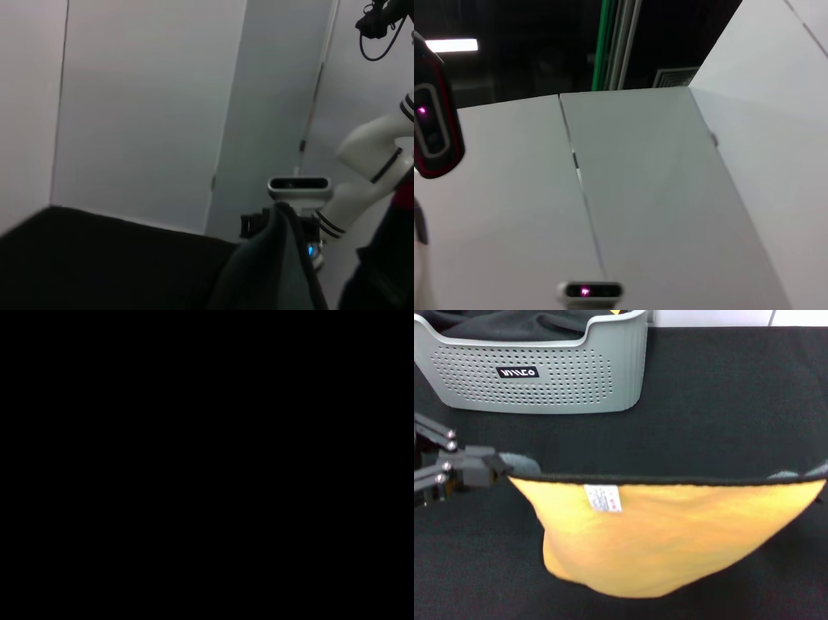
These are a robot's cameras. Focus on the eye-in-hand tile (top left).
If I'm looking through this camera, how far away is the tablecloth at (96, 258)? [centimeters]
83.0 cm
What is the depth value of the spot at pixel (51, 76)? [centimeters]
87.6 cm
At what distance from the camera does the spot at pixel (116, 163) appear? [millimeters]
972 mm
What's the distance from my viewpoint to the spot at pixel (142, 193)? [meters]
0.989 m
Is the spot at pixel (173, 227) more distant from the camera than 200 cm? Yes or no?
No
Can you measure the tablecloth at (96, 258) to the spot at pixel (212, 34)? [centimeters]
55.1 cm
